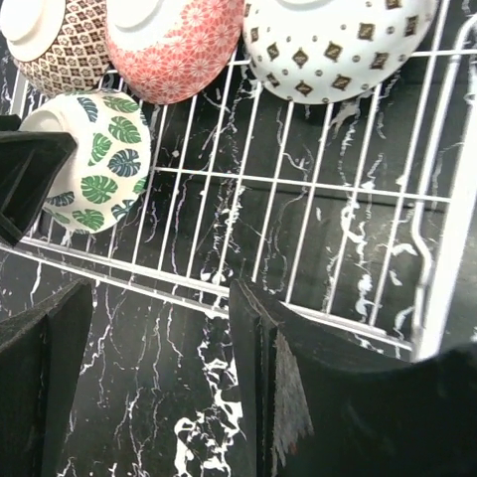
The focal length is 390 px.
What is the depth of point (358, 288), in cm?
27.9
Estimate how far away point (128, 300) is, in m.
0.38
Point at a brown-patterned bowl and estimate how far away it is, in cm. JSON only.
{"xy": [56, 37], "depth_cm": 32.3}
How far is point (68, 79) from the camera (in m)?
0.35
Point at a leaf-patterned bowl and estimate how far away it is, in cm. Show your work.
Pixel: (99, 183)
Edges: (74, 94), (113, 224)
Apparent span = sqrt((113 - 74)**2 + (224 - 94)**2) = 136 px
Real span ~ 10.0 cm
Distance from the camera = focal length * real span / apparent span = 390 * 10.0 / 136 = 28.7 cm
